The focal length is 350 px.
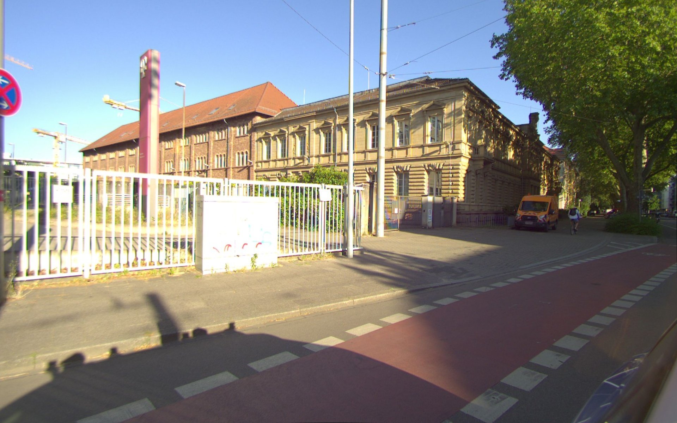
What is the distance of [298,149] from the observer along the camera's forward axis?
3636 cm

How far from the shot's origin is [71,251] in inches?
253

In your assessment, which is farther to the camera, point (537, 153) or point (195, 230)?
point (537, 153)

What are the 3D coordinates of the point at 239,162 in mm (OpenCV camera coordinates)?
(-11537, -5275, 42670)

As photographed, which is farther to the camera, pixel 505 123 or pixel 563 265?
pixel 505 123

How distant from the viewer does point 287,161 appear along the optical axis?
37.4 meters

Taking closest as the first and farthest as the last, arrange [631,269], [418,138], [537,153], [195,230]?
[195,230], [631,269], [418,138], [537,153]

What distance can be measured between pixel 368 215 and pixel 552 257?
7.59 meters

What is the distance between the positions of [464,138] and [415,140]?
3784mm

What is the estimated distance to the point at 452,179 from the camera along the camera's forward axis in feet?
85.0

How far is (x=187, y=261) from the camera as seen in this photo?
7264 millimetres

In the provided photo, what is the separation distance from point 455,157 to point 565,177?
213ft

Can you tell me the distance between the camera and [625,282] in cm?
741

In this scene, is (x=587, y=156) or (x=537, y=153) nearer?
(x=537, y=153)

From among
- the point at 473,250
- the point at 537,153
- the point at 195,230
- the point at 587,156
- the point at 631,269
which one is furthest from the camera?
the point at 587,156

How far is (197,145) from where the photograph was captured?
4854 centimetres

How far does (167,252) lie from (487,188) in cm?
2890

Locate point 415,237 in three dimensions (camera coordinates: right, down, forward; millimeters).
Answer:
(3649, 1273, 15622)

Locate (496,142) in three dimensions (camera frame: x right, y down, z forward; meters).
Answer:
(15.69, -5.97, 33.73)

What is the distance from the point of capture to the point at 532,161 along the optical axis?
44061mm

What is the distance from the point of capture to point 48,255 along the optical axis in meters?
5.99

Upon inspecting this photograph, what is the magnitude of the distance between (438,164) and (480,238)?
10876 millimetres

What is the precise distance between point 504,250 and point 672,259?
4.80 m
